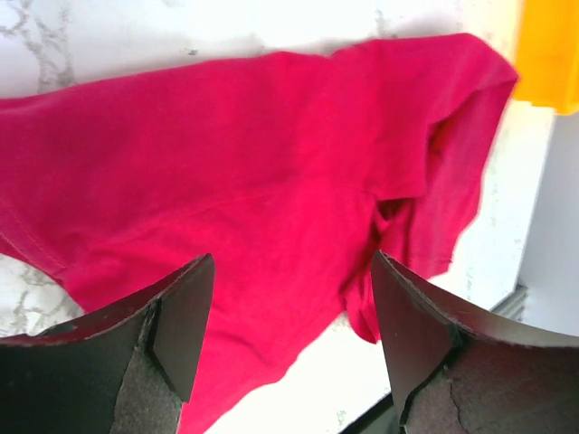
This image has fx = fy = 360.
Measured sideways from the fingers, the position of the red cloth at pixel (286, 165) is 4mm left.
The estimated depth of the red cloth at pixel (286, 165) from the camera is 224mm.
